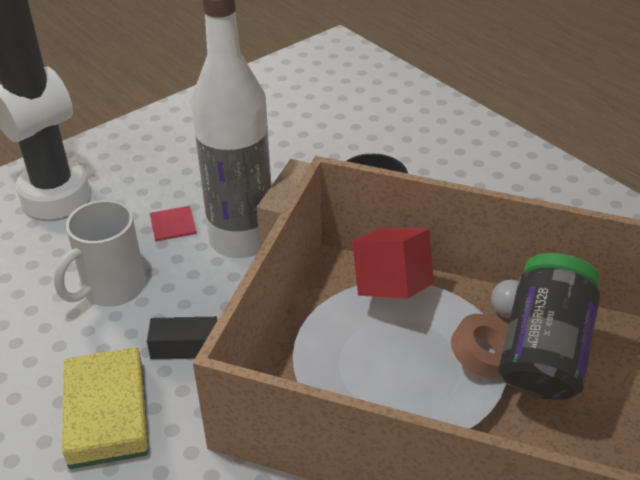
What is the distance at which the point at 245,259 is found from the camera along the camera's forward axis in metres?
0.985

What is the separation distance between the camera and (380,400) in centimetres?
82.7

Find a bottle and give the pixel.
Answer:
(230, 137)

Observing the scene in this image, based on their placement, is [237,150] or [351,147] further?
[351,147]

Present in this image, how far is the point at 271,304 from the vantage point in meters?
0.861

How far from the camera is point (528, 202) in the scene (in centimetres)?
86.5

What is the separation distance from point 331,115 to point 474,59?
206.7cm

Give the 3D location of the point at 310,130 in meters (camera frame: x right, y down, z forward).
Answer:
(-0.013, -0.146, 1.170)

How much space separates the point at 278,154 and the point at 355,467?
0.504m

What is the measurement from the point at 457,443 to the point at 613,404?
0.233 metres

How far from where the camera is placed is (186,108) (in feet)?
3.981

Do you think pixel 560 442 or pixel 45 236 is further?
pixel 45 236

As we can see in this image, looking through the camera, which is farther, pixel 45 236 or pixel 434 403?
pixel 45 236

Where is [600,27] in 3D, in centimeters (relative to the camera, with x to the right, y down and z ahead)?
(105.3, -79.8, 329.6)

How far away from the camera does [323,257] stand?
981 millimetres

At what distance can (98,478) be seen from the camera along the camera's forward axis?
77.6cm

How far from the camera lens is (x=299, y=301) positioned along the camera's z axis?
0.931 meters

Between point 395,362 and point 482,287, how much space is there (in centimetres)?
14.6
